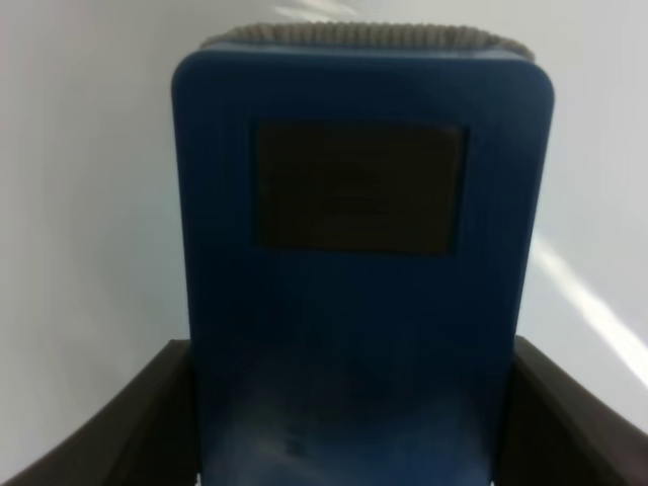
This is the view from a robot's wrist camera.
Depth of point (540,309) from the viewer?
1) 14 cm 2) 25 cm 3) 48 cm
2
Does the eraser at (358,263) appear deeper in the image than point (55,327)?
1) No 2) Yes
1
does point (78,238) sit closer to the lens than point (396,399) does
1) No 2) Yes
1
